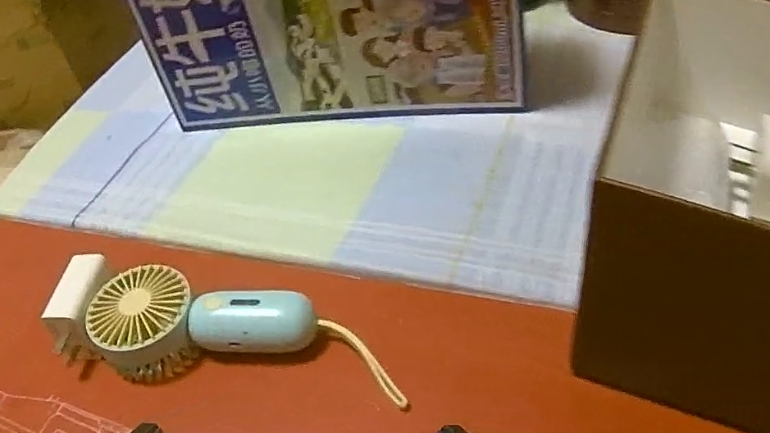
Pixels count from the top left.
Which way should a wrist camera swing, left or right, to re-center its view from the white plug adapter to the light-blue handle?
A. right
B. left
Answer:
A. right
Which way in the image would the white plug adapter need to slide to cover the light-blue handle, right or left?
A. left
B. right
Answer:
B. right
